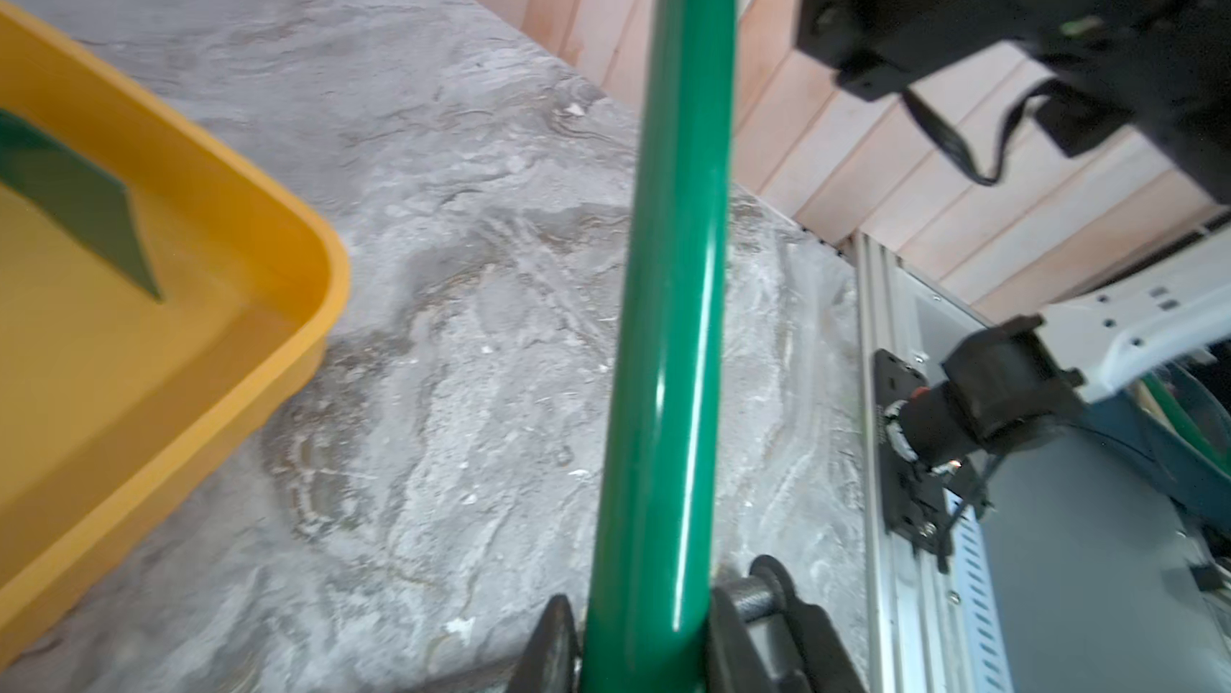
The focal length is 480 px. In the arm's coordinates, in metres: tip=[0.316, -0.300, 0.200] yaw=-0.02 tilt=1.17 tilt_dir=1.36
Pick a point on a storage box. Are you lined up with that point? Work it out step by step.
Storage box: pixel (106, 381)
Where the gripper would land, going straight down: (634, 610)
Offset right in the image ≈ -0.190 m
Offset up in the image ≈ 0.104 m
Image right, in the arm's axes = (cos(yaw), sin(yaw)) = (cos(-0.02), sin(-0.02)) = (1.000, -0.020)
Image up, in the arm's axes = (-sin(yaw), cos(yaw)) = (0.020, 1.000)
Move = offset right · image right + offset up · image up = -0.190 · (1.000, -0.020) + 0.104 · (0.020, 1.000) = (-0.188, 0.108) m
Goal = tip + move = (0.316, -0.300) + (-0.188, 0.108) = (0.128, -0.192) m
Length of the move = √((-0.188)² + 0.108²) = 0.217 m
Lined up (within 0.02 m)? 0.217 ≥ 0.02, so no
